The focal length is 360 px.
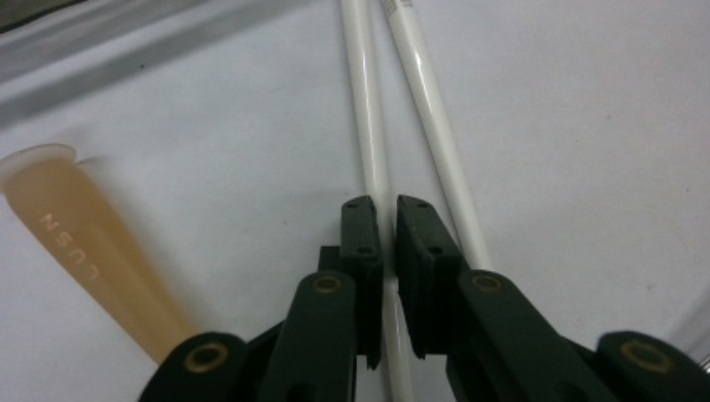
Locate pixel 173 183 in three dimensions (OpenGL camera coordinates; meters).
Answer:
(-0.054, 0.005, -0.108)

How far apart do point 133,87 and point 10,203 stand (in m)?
0.044

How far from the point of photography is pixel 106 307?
9.4 cm

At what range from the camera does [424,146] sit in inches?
4.50

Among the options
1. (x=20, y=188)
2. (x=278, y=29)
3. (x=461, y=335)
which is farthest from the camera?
(x=278, y=29)

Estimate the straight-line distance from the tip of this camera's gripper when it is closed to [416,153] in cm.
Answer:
2.5

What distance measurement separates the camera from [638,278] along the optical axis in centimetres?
11.6

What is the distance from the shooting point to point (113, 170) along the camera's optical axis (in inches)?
4.22

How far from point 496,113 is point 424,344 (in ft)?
0.255

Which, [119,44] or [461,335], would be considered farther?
[119,44]

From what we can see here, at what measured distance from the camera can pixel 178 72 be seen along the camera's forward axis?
0.362 ft

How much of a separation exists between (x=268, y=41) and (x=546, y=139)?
0.094 meters

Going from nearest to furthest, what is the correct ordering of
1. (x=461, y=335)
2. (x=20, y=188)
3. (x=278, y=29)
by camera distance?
(x=461, y=335) < (x=20, y=188) < (x=278, y=29)

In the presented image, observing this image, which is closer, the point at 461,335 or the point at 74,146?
the point at 461,335

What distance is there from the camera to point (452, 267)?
0.072 m

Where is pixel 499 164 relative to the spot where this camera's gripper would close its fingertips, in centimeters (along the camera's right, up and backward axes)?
(3.6, 1.9, -0.2)

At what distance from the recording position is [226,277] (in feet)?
0.354

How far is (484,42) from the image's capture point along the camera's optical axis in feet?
0.385

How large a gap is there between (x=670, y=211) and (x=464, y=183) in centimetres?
7.0

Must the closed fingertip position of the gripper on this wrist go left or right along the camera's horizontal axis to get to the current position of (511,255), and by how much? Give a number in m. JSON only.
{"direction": "right", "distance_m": 0.040}

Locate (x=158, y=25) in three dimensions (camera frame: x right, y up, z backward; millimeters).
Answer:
(-60, 54, -111)

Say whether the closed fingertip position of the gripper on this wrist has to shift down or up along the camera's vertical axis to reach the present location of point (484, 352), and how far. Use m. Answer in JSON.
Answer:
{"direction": "down", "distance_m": 0.016}

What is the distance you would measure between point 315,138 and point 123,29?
6.7 centimetres

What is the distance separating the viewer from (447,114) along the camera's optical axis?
115 millimetres

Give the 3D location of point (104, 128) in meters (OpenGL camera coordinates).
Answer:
(-0.075, 0.022, -0.108)

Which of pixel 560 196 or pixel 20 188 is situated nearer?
pixel 20 188
